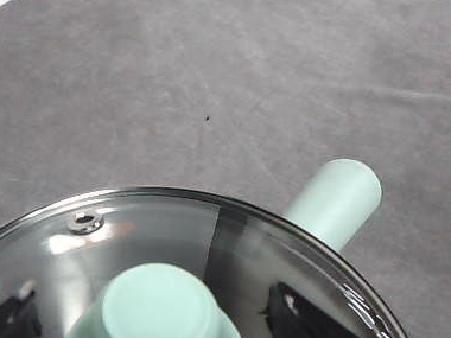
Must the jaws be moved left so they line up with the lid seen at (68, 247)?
Yep.
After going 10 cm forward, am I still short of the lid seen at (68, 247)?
Nope.
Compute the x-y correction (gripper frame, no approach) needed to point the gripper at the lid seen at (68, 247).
Left by 3.4 cm and down by 2.7 cm.
